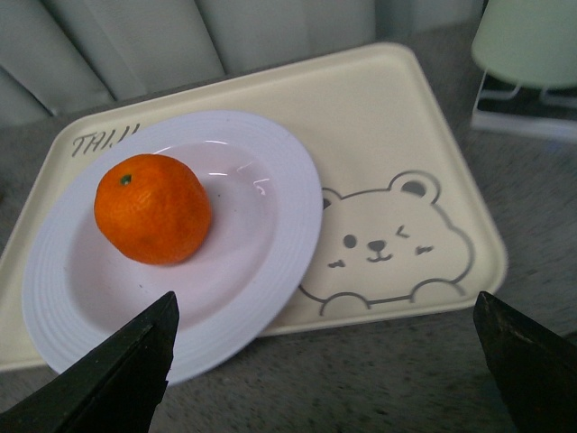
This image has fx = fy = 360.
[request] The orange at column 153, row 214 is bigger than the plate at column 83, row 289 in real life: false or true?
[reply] False
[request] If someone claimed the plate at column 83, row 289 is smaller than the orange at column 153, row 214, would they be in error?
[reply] Yes
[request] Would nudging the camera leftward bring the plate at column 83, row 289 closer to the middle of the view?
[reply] Yes
